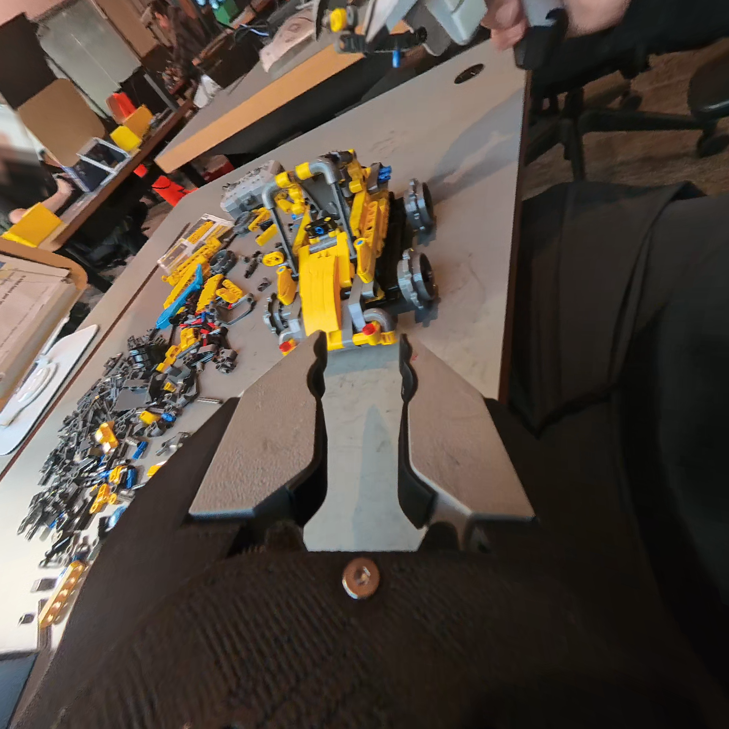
* **estimated depth of the spot at column 714, row 393:** 5.2 inches.
* **the spot at column 46, row 93 distance from lens:** 52.6 inches.
* **the spot at column 610, row 714 depth (from camera):** 1.5 inches.
* **larger camera distance the spot at column 630, row 125 or the spot at column 112, row 302:** The spot at column 630, row 125.
